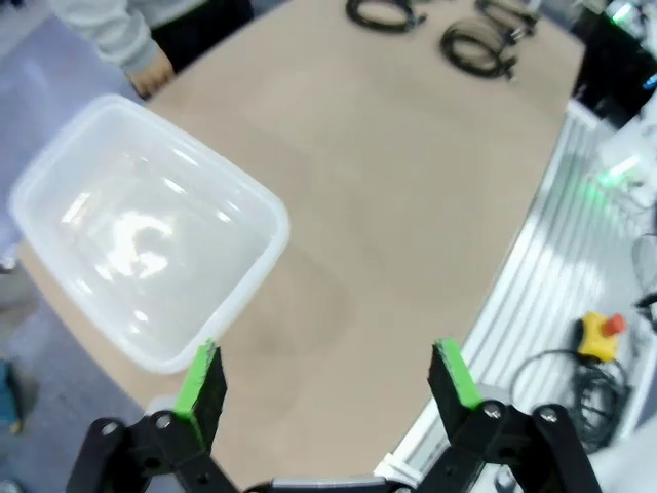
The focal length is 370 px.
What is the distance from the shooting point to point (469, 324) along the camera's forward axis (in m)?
0.448

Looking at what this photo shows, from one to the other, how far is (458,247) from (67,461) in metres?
1.599

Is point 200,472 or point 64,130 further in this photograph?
point 64,130

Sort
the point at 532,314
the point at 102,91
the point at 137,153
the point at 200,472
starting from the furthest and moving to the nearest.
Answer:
the point at 102,91 > the point at 532,314 > the point at 137,153 > the point at 200,472

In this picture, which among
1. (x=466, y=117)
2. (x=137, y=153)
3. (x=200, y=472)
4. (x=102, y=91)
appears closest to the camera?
(x=200, y=472)

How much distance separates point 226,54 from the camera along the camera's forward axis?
0.584 meters

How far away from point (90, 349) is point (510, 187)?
644 millimetres

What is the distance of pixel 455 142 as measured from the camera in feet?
1.788

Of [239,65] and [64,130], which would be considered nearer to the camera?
[64,130]

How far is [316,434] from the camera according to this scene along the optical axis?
1.282ft

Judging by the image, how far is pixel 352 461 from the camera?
38.2cm

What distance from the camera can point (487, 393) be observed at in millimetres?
106

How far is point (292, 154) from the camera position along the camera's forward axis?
0.515 metres

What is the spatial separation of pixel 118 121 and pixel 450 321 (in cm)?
50.9

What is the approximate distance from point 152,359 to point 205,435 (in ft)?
0.750

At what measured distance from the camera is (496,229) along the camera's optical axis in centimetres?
49.7

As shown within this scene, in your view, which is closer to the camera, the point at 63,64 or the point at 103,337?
the point at 103,337

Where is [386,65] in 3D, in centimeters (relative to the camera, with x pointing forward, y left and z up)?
(59.5, -10.6, 33.4)

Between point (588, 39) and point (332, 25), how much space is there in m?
1.480

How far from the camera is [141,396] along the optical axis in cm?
38.7

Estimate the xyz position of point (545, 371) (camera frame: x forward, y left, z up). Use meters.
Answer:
(0.573, -0.398, -0.213)

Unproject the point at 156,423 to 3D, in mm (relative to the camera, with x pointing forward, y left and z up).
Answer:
(91, 49, -49)

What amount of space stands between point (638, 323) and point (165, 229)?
0.946 metres
